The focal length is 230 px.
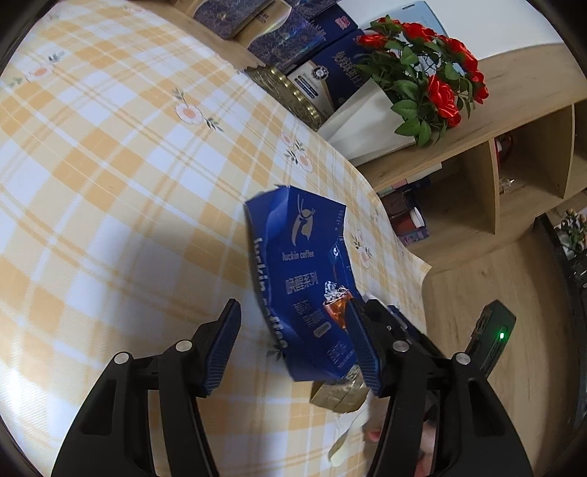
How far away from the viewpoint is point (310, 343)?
0.143 m

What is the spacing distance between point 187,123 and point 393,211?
61.4cm

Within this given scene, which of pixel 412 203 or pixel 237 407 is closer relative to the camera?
pixel 237 407

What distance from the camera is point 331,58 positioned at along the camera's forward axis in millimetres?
442

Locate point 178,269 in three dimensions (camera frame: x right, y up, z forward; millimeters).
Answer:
(-67, -15, 122)

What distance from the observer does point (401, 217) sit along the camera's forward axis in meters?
0.638

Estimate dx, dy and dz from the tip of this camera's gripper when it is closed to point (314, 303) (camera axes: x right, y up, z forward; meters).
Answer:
(0.018, -0.012, 0.044)

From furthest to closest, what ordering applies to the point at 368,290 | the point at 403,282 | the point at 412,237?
the point at 412,237
the point at 403,282
the point at 368,290

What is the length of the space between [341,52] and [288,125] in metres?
0.370

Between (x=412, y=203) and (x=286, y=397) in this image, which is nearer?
(x=286, y=397)

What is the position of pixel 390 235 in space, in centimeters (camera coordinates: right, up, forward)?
(24.4, 2.1, 52.5)

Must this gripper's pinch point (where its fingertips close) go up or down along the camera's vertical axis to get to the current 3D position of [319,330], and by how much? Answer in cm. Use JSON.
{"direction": "down", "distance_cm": 3.0}

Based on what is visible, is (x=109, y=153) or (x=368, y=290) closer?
(x=109, y=153)

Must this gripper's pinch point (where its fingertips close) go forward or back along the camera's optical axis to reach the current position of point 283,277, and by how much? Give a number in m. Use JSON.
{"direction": "forward", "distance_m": 0.029}

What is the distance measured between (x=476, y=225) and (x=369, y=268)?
1.960 ft

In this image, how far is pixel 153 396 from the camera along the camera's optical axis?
80 mm

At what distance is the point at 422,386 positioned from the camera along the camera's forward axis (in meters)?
0.048

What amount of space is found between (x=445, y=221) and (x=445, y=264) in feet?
0.531

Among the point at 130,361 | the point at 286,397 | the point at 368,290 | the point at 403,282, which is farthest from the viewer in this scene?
the point at 403,282

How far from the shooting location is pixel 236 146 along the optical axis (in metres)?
0.201

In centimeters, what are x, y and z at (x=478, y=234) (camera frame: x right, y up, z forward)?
(65.2, 3.4, 58.9)

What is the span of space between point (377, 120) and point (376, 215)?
218mm

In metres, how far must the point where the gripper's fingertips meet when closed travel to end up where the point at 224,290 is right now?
0.045

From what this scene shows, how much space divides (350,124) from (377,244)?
0.249 m

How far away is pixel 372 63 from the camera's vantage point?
327mm

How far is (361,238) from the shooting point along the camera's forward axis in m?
0.366

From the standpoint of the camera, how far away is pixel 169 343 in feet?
0.330
